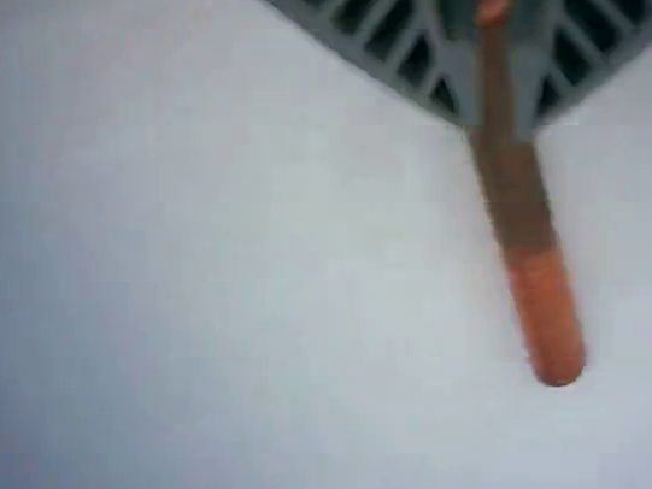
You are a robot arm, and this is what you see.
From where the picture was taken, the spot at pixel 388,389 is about 167 mm away.
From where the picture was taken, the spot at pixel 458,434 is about 161 mm away.
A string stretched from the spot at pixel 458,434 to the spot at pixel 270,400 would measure 56 mm.
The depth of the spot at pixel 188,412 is 168 mm.
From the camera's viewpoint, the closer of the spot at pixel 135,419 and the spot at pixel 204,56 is the spot at pixel 135,419.
